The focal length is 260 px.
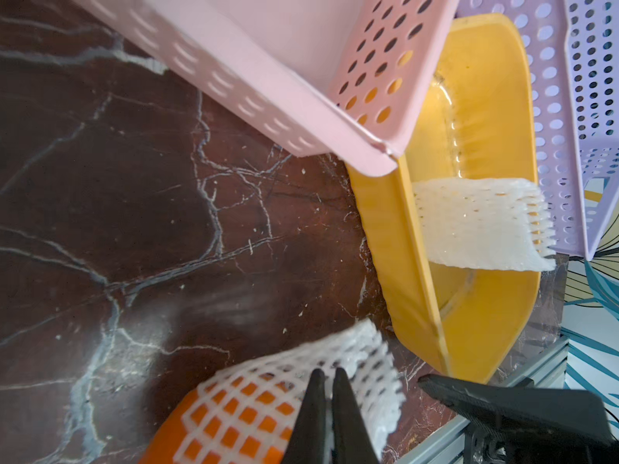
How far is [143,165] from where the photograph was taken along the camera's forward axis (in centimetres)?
13.5

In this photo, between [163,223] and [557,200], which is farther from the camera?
[557,200]

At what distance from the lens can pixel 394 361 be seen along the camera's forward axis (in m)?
0.244

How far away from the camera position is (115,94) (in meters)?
0.127

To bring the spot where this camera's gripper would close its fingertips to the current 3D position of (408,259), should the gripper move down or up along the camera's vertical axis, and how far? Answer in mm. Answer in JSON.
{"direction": "up", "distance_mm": 34}

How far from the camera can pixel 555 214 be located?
0.871ft

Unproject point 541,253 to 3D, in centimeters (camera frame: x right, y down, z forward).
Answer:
(13.3, 1.1, 13.9)

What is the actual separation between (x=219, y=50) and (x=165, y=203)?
9.2 cm

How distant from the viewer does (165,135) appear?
138 millimetres

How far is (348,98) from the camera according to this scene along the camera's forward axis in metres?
0.149

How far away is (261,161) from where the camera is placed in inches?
6.41

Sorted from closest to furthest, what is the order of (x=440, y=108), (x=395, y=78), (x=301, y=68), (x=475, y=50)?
(x=395, y=78) < (x=301, y=68) < (x=475, y=50) < (x=440, y=108)

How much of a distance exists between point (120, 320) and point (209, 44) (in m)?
0.129

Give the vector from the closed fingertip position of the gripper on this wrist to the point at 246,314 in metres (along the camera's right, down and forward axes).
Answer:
(-0.046, -0.001, 0.073)

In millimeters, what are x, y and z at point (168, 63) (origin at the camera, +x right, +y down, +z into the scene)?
(-66, -74, 128)

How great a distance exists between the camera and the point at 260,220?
16.6cm

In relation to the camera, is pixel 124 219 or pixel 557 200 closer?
pixel 124 219

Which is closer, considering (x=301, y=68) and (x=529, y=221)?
(x=529, y=221)

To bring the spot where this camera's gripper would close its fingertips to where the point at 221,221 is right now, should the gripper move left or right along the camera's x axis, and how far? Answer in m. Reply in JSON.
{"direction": "left", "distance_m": 0.057}

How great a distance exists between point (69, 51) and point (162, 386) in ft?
0.513

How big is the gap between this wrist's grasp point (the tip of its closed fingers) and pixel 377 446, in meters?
0.046

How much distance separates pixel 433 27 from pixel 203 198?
5.45 inches

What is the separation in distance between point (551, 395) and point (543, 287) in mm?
419

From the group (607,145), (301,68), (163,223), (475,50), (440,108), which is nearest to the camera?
(163,223)

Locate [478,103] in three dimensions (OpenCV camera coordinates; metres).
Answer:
(0.153, -0.108, 0.224)

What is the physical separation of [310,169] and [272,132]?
0.043m

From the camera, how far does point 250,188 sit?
0.161 meters
